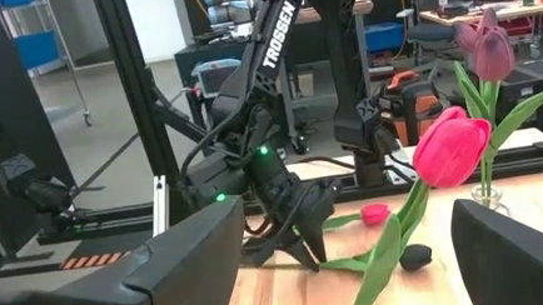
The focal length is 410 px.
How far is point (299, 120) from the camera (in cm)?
321.4
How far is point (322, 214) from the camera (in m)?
0.516
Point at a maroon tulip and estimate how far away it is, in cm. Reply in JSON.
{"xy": [489, 59], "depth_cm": 33.8}
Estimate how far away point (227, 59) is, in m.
2.634
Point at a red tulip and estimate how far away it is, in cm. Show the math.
Location: (453, 141)
Edges: (432, 186), (466, 116)
Span in pixels = √((466 − 432)² + (186 − 116)²) = 78 px
Physical span ≈ 4.3 cm
Depth = focal length × physical span ÷ span in pixels = 410 × 4.3 ÷ 78 = 22.6 cm
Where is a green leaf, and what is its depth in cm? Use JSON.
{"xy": [383, 259], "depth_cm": 24.1}
